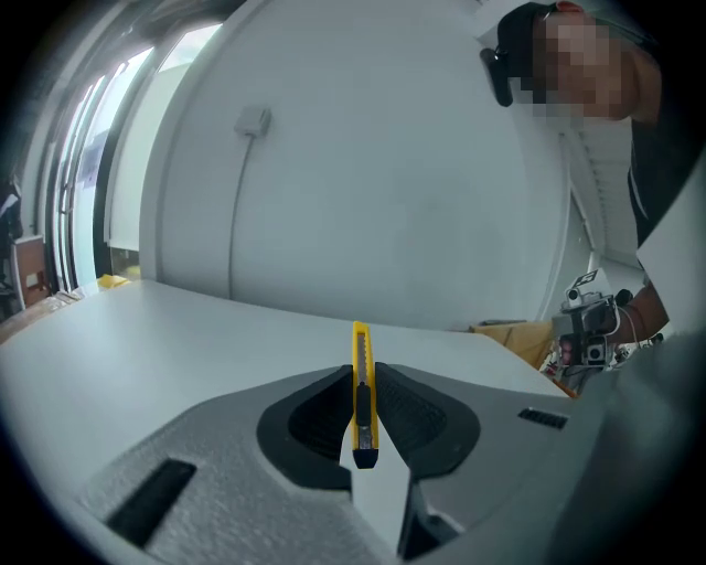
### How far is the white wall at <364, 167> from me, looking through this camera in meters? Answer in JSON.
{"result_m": 0.423}

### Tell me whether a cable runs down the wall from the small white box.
Yes, a cable runs down the wall from the small white box.

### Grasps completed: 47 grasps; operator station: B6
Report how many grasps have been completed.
47 grasps

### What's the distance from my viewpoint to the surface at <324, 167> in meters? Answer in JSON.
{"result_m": 0.404}

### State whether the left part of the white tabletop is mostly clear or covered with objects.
The left part of the white tabletop is mostly clear.

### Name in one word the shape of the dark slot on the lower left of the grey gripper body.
Rectangular

